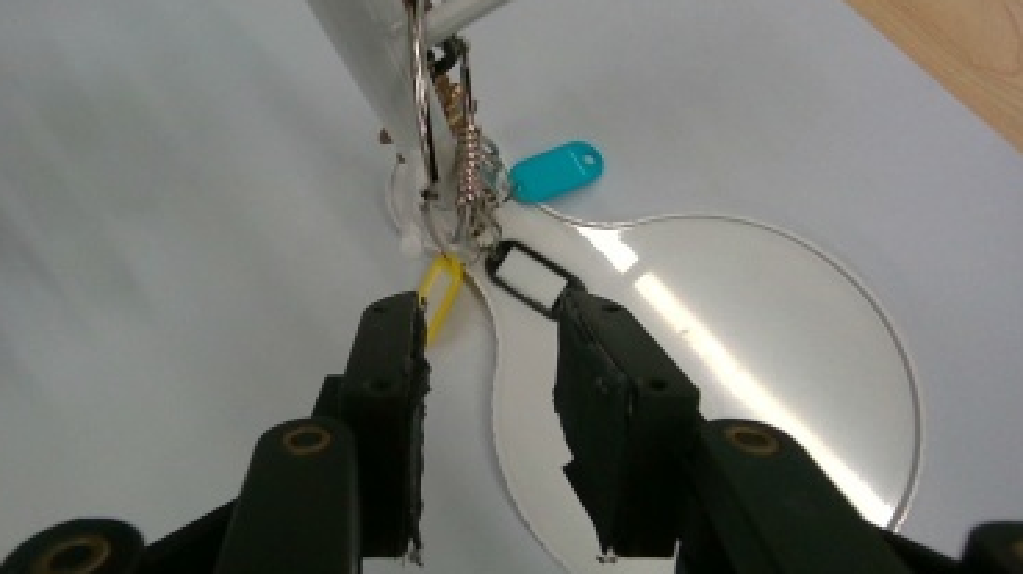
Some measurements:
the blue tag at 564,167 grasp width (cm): 2.0
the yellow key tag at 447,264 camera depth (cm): 28.2
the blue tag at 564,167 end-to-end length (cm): 4.1
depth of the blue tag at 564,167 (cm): 27.1
